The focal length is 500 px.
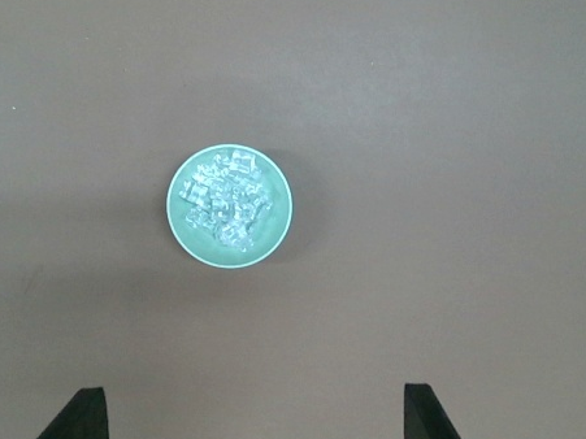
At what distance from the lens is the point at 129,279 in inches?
23.66

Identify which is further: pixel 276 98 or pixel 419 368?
pixel 419 368

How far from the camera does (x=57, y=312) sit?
60.4 centimetres

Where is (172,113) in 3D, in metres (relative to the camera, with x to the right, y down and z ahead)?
(-0.139, -0.121, 0.573)

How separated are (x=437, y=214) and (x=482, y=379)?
22.4 cm

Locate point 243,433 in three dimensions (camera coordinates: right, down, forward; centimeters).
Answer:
(-6.3, 27.1, 63.9)

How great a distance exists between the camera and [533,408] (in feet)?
2.138

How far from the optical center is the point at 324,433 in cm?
64.4

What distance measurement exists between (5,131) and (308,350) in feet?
1.442

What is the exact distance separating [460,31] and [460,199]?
0.194 meters

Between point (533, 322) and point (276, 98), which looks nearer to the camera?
point (276, 98)

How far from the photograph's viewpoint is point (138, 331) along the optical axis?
0.612m

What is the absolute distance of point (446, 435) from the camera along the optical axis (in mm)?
117

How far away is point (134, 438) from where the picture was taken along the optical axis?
0.634 meters

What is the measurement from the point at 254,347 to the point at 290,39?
368mm

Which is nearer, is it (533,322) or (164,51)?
(164,51)

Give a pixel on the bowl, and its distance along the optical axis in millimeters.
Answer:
(182, 229), 556 millimeters

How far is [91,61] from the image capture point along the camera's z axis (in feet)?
1.837
